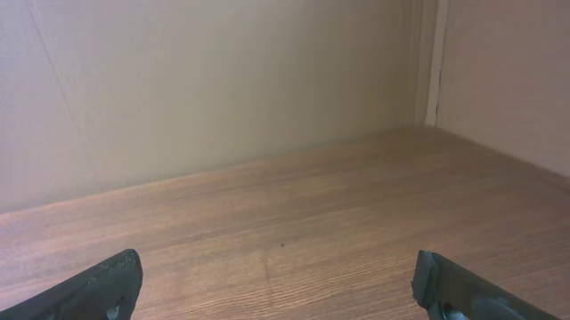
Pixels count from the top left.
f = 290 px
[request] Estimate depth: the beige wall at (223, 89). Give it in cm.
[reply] Approx. 57.9 cm.
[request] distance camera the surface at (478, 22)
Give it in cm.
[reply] Approx. 54.6 cm.
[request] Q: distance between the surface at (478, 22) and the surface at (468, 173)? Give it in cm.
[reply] Approx. 29.9 cm.
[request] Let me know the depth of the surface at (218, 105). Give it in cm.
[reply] Approx. 58.8 cm.
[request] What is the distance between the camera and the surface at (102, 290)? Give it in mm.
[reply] Approx. 74 mm.
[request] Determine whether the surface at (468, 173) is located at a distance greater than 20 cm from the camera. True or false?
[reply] True.
